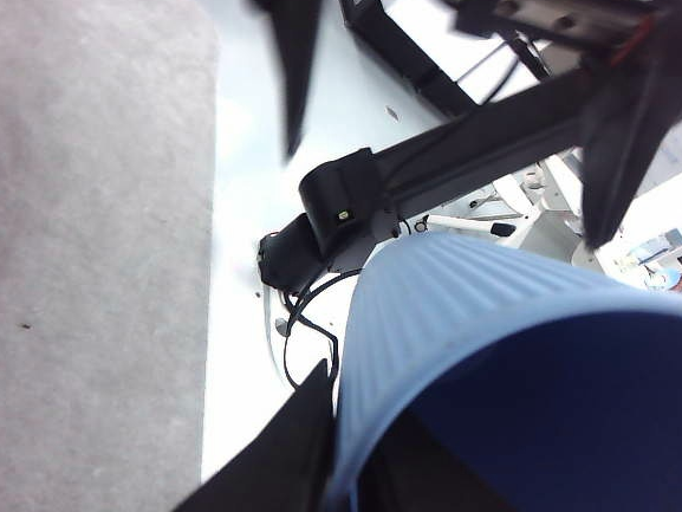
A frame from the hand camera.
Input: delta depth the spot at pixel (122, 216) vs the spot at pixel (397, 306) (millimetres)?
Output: It's 321 millimeters farther away.
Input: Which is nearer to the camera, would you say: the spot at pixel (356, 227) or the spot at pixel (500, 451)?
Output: The closer one is the spot at pixel (500, 451).
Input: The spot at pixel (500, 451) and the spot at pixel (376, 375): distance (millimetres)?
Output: ~91 millimeters
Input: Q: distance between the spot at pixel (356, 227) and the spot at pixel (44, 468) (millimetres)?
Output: Somewhere around 280 millimeters.
